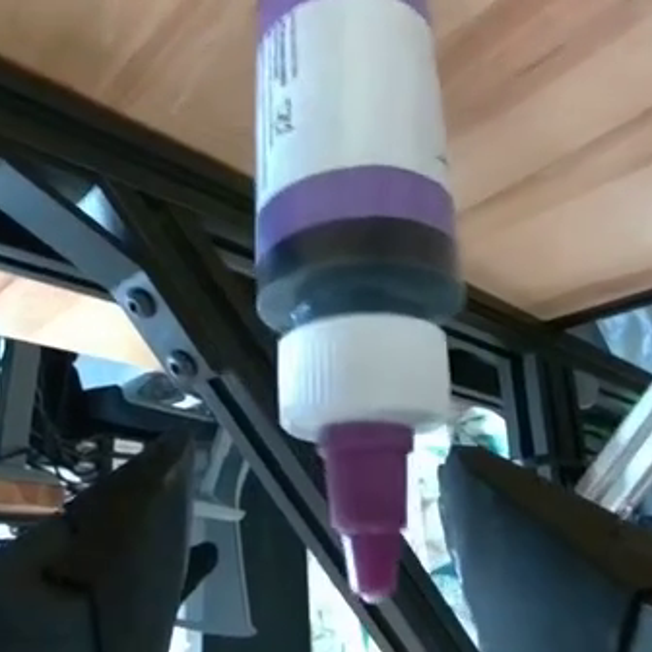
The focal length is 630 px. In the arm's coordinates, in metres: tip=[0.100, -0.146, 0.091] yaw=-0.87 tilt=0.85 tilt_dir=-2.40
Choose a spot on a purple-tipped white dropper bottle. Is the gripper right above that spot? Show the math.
Purple-tipped white dropper bottle: pixel (352, 274)
Spot straight below the gripper: (285, 36)
Gap right in the image ≈ 0.003 m
Gap up in the image ≈ 0.029 m, ignoring height (the point only appears below the landing spot because of the viewpoint)
Image right, in the arm's axes = (cos(yaw), sin(yaw)) = (cos(-0.87), sin(-0.87)) = (0.645, -0.764)
Image up, in the arm's axes = (-sin(yaw), cos(yaw)) = (0.764, 0.645)
Move = gap right × image right + gap up × image up = 0.003 × (0.645, -0.764) + 0.029 × (0.764, 0.645) = (0.024, 0.016) m
New position = tip + move = (0.100, -0.146) + (0.024, 0.016) = (0.124, -0.130) m
Distance to move = √(0.024² + 0.016²) = 0.029 m
Lined up (within 0.02 m)? 0.029 ≥ 0.02, so no
